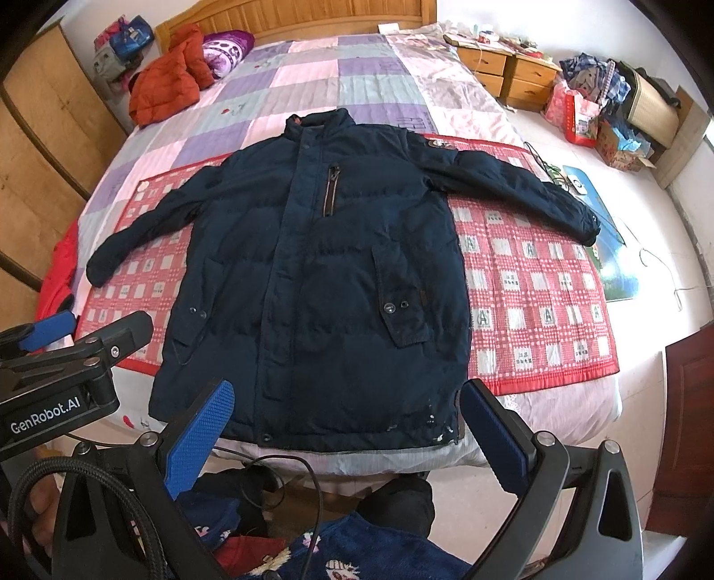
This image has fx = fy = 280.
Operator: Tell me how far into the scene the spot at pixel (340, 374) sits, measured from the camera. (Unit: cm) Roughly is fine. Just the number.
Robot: 39
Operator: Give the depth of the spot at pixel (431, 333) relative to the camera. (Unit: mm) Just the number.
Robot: 401
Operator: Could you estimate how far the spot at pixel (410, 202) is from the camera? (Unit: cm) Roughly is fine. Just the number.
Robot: 53
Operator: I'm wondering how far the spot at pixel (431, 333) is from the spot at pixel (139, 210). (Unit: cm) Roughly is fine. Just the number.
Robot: 96
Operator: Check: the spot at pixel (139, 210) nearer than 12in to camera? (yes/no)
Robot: no
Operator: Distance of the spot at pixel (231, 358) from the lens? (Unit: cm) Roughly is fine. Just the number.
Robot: 43
